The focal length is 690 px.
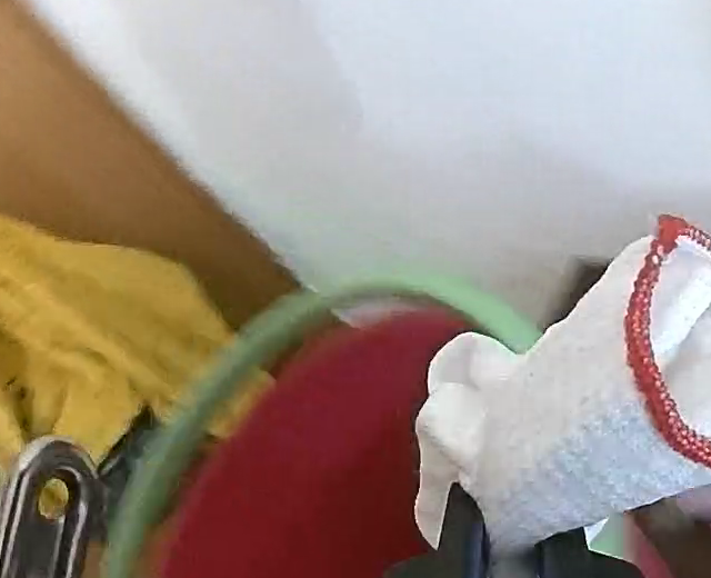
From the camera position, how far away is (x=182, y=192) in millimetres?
1047

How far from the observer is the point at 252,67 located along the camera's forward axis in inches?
26.88

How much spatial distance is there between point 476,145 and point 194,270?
0.623m

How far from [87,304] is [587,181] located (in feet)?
2.091

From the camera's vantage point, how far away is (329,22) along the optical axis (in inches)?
21.55

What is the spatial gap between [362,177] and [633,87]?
1.254 ft

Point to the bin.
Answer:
[296,505]

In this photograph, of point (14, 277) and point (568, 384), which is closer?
point (568, 384)

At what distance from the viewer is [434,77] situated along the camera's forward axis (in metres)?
0.530

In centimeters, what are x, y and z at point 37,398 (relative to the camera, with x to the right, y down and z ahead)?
(-43.5, 13.6, 84.0)

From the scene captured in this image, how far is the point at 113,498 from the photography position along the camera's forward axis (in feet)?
3.015

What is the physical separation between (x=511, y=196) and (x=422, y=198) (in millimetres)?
124

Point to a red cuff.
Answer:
[644,358]

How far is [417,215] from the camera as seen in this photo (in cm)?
75.0

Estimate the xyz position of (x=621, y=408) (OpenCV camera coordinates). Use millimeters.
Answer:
(29, 13, 71)

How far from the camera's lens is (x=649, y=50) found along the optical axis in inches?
14.78

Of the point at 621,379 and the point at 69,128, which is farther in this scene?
the point at 69,128

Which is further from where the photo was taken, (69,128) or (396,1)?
(69,128)

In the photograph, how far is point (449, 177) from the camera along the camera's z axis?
2.121 feet
